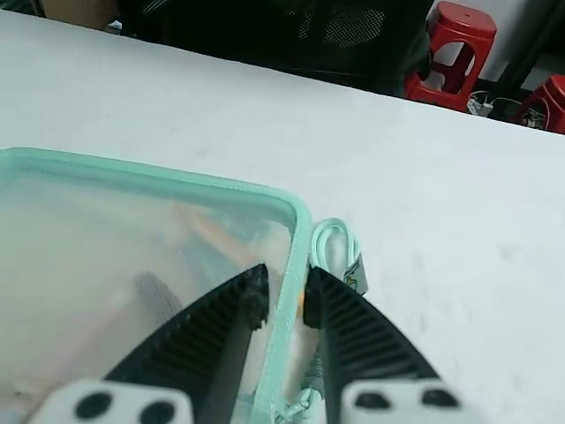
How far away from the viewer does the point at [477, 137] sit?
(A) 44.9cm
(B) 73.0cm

(A)

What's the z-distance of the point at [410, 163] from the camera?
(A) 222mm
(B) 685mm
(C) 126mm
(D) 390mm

(D)

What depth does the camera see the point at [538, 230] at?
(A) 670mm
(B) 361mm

(B)

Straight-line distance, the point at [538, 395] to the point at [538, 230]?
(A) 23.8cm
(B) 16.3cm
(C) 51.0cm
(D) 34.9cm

(B)

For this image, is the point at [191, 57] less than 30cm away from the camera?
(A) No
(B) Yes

(A)

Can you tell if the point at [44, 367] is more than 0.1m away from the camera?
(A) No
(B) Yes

(B)

